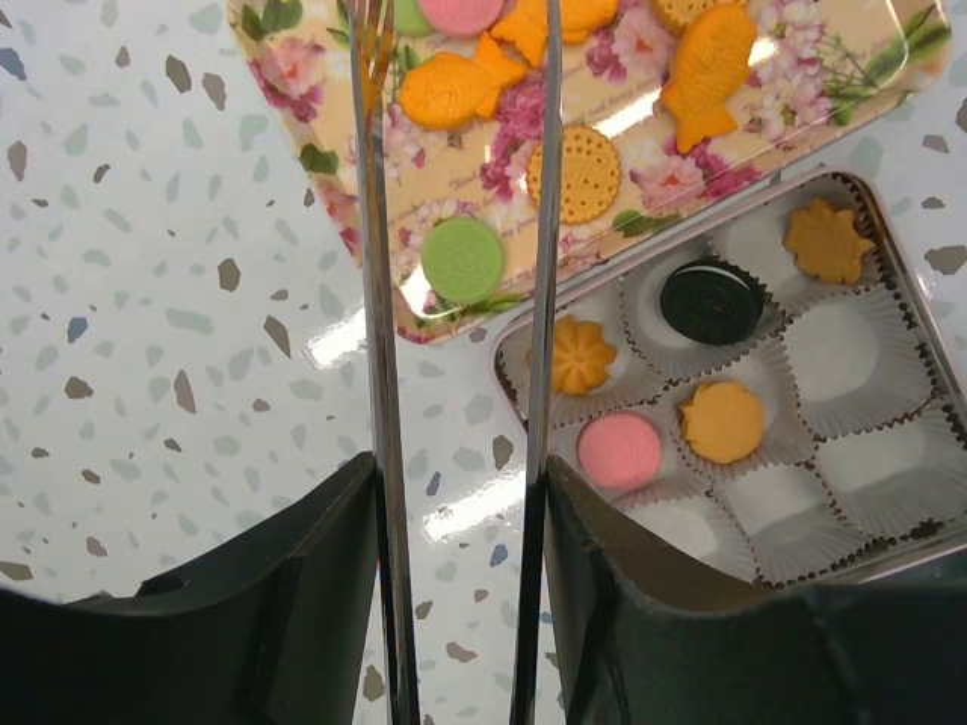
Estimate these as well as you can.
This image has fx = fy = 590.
Prompt: Someone who gets it right says the orange cookie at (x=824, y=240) is on which side of the gripper in the camera view, right or left?
Response: right

Prompt: If this image is rotated 90 degrees counterclockwise, would the orange cookie end up below or above the gripper?
Response: above

